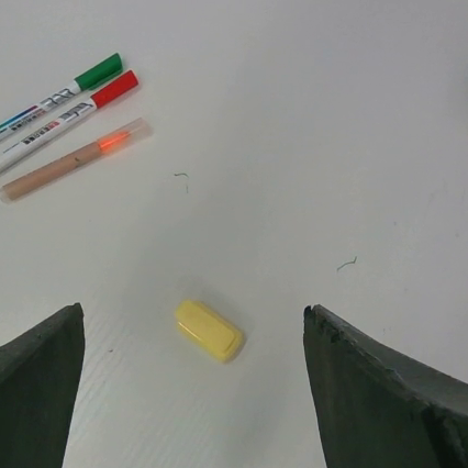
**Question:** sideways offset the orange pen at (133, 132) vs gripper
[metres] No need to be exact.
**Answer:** Left by 0.05 metres.

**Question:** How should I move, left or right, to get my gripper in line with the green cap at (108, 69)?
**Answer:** Left.

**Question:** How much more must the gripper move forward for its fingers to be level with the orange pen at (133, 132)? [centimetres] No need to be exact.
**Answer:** 22 centimetres.

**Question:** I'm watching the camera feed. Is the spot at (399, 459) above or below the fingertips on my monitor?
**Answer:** Below.

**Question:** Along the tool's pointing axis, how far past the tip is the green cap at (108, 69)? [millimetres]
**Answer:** 272 millimetres.

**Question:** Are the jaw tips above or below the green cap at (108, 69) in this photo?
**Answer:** Below.

